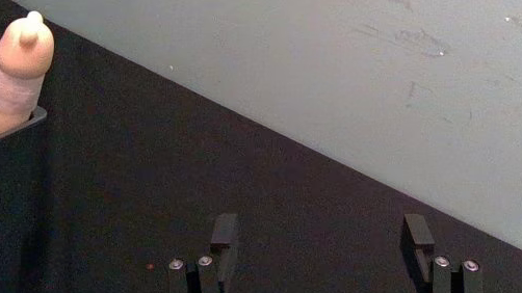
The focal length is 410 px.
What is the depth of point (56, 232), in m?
0.27
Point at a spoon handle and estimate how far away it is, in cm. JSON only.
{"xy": [20, 73], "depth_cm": 14.3}
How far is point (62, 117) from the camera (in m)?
0.36
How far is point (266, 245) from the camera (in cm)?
31.7
